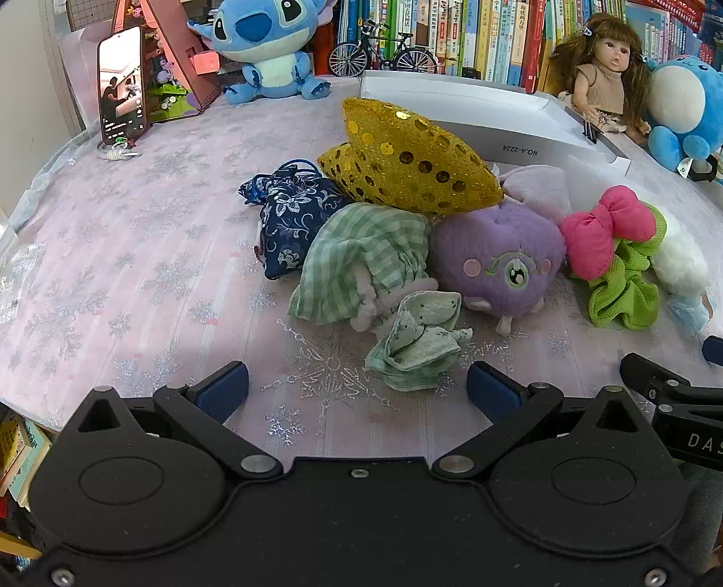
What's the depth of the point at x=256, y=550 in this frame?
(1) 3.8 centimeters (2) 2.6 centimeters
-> (1)
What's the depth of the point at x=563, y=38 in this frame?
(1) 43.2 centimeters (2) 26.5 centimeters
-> (1)
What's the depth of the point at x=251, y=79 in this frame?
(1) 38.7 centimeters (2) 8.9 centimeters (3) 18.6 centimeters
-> (1)
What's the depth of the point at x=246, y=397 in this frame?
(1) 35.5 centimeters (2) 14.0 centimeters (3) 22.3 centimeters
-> (2)
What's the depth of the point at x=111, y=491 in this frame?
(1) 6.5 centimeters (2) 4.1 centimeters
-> (2)
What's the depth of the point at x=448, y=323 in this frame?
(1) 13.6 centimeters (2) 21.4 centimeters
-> (1)
